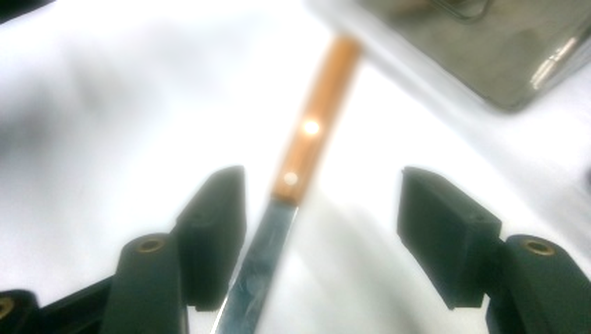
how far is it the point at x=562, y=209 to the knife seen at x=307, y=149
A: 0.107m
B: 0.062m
A
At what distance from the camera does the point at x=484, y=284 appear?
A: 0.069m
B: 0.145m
A
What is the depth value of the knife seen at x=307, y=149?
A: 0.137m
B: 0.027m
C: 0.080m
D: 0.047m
A
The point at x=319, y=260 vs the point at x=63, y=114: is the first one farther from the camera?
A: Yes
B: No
B
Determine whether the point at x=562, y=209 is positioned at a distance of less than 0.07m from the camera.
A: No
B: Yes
A
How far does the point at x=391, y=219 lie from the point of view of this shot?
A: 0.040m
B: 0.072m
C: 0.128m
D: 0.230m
C
